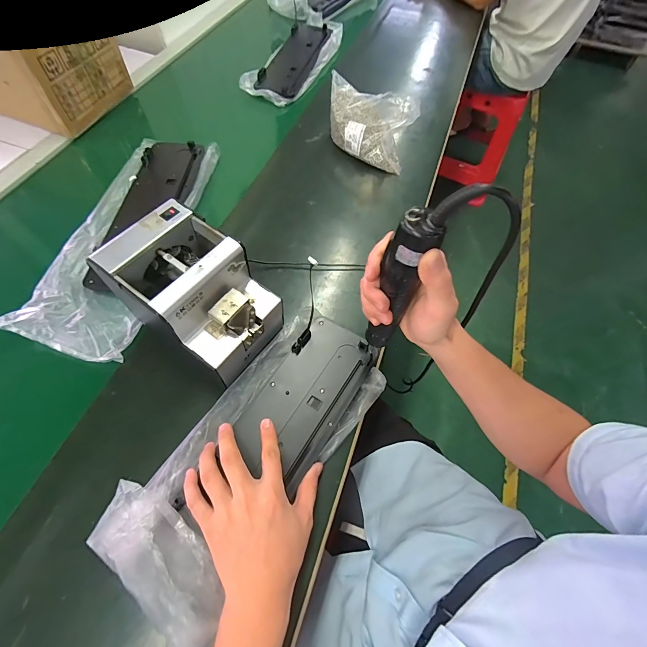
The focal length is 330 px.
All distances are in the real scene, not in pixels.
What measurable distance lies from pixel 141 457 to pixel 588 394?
1.48 meters

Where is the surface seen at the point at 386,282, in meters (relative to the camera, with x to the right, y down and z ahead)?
(0.063, -0.040, 0.332)

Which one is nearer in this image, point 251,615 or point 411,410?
point 251,615

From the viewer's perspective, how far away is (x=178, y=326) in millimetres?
392

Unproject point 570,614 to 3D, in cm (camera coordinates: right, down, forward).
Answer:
(17.3, 20.5, 23.4)

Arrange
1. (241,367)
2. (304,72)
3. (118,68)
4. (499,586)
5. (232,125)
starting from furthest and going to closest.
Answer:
1. (232,125)
2. (304,72)
3. (118,68)
4. (241,367)
5. (499,586)

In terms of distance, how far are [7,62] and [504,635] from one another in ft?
3.33

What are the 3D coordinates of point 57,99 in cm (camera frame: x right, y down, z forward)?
(-50.2, -42.3, 62.7)

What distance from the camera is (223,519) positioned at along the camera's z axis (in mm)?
340

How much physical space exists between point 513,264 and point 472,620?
1.47m

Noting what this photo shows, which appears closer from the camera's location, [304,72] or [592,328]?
[304,72]

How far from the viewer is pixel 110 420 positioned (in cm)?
42.2

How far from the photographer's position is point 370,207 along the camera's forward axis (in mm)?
671

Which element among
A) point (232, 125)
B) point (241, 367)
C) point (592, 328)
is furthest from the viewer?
point (592, 328)

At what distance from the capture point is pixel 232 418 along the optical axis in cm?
44.1

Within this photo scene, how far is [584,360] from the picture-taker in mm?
1338

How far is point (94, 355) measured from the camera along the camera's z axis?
454 millimetres

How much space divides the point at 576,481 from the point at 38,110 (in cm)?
104.6

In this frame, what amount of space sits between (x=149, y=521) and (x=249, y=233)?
1.434ft

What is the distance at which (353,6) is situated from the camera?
107.6cm

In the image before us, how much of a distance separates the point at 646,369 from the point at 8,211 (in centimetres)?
215.8

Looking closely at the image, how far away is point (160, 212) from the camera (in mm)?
407
